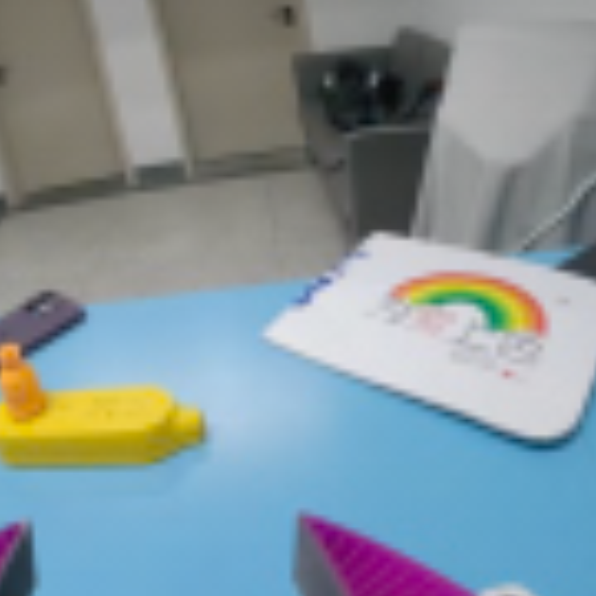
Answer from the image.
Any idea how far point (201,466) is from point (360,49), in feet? A string stretched from point (201,466) to point (360,49) would measure 11.0 feet.
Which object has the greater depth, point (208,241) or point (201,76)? Given point (208,241) and point (201,76), the farther one from the lens is point (201,76).
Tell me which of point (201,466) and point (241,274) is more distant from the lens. Between point (201,466) and point (241,274), the one lying at greater depth is point (241,274).
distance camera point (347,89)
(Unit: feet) The camera sees point (347,89) at a depth of 8.8 feet.
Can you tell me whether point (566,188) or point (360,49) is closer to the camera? Out of point (566,188) and point (360,49), closest to the camera is point (566,188).
